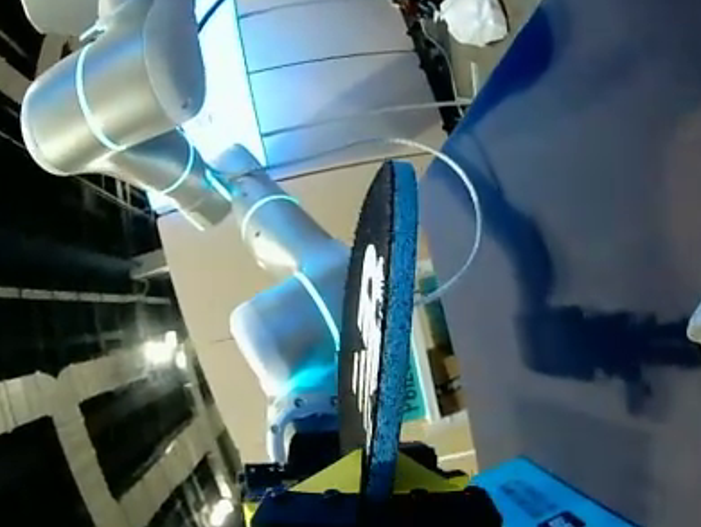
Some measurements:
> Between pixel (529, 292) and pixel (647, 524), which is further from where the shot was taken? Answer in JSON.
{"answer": "pixel (529, 292)"}
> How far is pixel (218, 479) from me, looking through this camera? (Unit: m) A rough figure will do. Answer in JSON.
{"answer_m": 6.7}
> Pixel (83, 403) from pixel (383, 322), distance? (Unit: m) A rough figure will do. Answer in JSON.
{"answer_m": 5.7}
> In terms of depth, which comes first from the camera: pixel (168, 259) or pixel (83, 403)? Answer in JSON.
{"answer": "pixel (168, 259)"}
